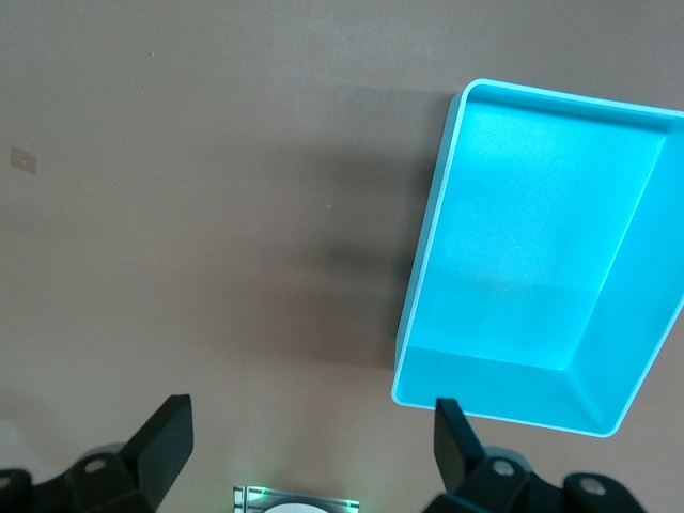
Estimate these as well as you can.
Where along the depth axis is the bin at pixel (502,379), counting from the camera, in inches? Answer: Roughly 19.2 inches.
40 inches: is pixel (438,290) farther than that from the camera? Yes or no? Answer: No.
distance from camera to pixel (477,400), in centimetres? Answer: Pixel (477,400) sits about 45.0 centimetres away.
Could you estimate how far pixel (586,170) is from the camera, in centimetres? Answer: The depth is 42.7 centimetres.
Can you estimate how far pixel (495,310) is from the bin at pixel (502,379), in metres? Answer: About 0.082 metres.
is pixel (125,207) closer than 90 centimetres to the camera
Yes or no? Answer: Yes.
